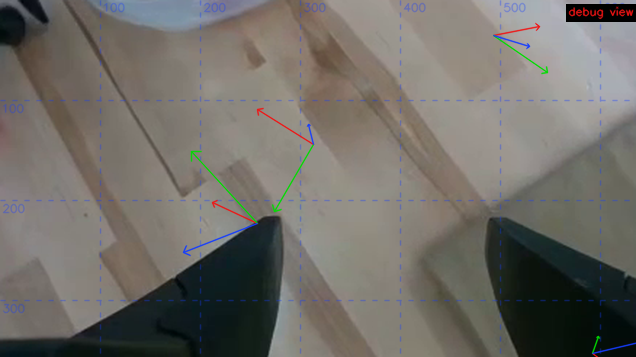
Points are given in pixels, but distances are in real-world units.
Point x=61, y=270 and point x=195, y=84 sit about 13.4 cm from each other.
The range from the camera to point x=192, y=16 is 26.5 cm.
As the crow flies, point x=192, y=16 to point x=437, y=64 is 14.9 cm.
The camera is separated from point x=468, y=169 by 27.6 cm.
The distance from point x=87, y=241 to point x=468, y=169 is 22.9 cm.
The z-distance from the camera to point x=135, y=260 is 28.3 cm.
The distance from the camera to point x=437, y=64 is 29.1 cm.
